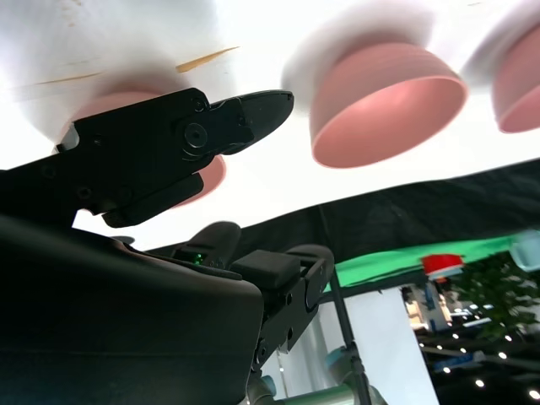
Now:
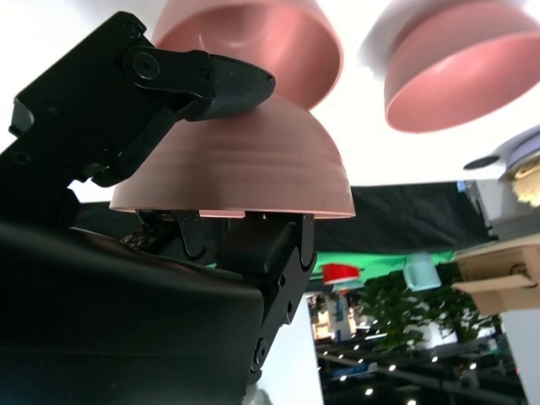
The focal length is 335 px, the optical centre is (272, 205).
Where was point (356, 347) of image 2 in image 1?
[455, 335]
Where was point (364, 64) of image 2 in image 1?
[466, 79]
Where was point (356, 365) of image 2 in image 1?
[459, 355]
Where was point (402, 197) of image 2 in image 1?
[497, 177]
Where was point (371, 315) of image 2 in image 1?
[468, 300]
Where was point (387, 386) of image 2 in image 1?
[502, 376]
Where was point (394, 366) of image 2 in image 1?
[504, 353]
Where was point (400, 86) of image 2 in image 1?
[516, 100]
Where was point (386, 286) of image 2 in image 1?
[480, 268]
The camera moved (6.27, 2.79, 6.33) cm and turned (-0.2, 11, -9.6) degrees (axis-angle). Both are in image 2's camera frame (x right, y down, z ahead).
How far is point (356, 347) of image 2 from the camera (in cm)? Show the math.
Same point in image 1: (455, 335)
Lens distortion: small
Corrected for the turn = (455, 335) rotated by (0.2, -11, 9.6) degrees = (357, 346)
Shift in x = 357 - 356 = 1 px, too small to triangulate
Depth by eye ≈ 494.4 cm
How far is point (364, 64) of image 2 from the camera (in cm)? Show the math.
Same point in image 1: (466, 79)
Lens distortion: small
Corrected for the turn = (466, 79) rotated by (0.2, -11, 9.6) degrees = (404, 115)
Shift in y = 115 - 64 = 51 px
Pixels from centre = 115 - 205 = -90 px
Depth = (focal length * move down - pixels from centre * move ahead) / shift = (335 * 2.79 - (-90) * 6.33) / 51 = (934.65 - (-569.7)) / 51 = 1504.35 / 51 = 29.5 cm
